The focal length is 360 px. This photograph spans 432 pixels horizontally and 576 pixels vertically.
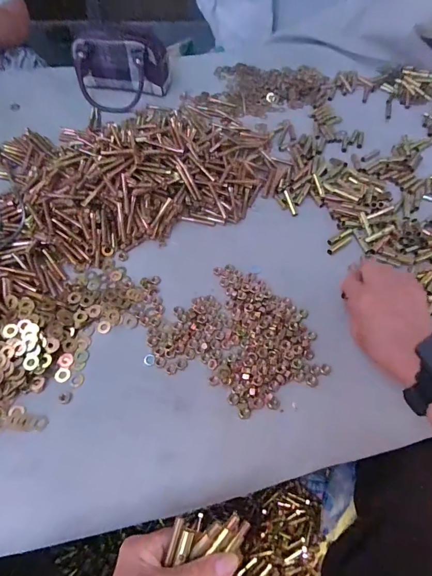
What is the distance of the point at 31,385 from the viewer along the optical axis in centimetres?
40.9

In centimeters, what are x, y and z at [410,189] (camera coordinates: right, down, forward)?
(33.0, -16.8, 61.7)

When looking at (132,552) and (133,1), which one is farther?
(133,1)

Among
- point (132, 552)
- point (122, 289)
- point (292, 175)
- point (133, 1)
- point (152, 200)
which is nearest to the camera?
point (132, 552)

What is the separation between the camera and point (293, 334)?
448 millimetres

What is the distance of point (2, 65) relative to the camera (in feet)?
2.872

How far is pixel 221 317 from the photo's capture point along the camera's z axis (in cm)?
46.5

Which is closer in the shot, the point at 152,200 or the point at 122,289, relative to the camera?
the point at 122,289

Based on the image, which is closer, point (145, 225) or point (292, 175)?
point (145, 225)

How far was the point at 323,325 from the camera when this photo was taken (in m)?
0.459

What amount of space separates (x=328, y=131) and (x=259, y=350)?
493 millimetres

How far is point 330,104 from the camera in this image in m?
0.765

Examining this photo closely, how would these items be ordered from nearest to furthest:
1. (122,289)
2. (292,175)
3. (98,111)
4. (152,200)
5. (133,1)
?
(122,289) < (152,200) < (292,175) < (98,111) < (133,1)

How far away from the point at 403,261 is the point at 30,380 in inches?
20.17

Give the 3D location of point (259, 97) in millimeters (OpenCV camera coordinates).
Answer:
(92, -402, 764)

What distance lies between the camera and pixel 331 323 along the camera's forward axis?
1.508 ft

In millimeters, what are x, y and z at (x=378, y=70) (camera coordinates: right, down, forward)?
(379, -507, 844)

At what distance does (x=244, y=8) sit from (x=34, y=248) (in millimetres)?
1466

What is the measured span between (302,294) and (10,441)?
15.05 inches

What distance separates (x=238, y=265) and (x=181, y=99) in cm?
45.0

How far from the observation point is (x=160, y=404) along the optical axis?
0.411 meters

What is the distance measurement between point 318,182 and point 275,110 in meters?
0.235

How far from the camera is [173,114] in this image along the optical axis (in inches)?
26.74
